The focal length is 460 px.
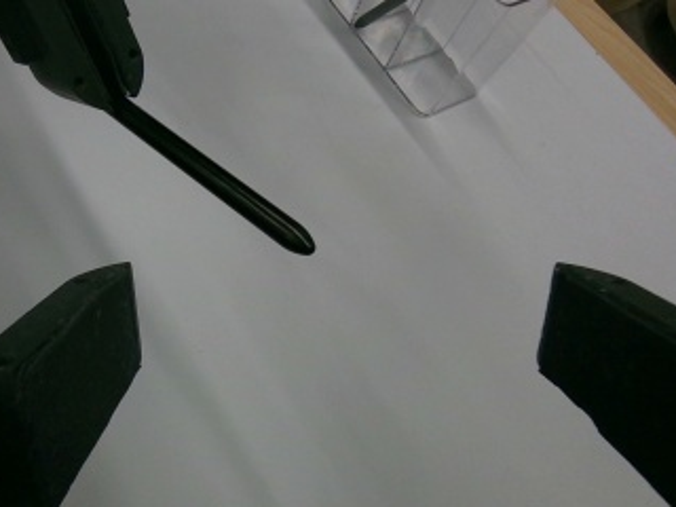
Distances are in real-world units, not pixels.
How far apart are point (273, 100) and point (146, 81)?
0.241ft

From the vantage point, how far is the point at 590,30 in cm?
44.2

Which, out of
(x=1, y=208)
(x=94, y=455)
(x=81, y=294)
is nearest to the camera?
(x=81, y=294)

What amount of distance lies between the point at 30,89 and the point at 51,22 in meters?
0.153

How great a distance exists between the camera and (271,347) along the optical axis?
21.6cm

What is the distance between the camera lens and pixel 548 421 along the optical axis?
247 millimetres

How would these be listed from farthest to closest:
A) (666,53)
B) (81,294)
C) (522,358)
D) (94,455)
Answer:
(666,53) → (522,358) → (94,455) → (81,294)

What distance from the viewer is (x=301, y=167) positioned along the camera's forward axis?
0.857 feet

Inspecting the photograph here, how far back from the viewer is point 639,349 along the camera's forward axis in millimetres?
78

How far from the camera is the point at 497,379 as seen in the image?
0.813 ft

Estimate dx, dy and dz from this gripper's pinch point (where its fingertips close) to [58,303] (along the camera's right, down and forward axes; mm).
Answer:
(-44, 2, -42)

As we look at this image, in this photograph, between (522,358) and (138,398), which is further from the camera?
(522,358)

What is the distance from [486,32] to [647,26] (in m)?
1.841

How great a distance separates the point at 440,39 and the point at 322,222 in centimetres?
12.5

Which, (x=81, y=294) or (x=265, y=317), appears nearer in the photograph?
(x=81, y=294)

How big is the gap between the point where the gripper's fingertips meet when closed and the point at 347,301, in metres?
0.127

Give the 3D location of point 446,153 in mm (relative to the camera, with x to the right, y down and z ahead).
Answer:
(69, -64, 300)

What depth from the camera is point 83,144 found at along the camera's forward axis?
22.5 cm

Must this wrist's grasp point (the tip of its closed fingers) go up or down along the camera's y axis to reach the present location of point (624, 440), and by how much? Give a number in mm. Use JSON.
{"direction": "down", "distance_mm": 25}

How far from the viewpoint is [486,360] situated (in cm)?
25.0

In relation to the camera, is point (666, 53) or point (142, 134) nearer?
point (142, 134)

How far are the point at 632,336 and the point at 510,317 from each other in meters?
0.194

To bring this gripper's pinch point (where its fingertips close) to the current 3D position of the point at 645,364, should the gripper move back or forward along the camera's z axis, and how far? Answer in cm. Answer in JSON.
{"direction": "back", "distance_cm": 3.6}

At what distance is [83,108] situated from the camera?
0.765 ft

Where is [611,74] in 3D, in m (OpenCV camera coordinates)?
(0.218, -0.144, 0.387)

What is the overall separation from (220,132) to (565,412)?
0.788 ft

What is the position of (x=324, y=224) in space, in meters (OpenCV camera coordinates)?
(-0.008, -0.016, 0.251)
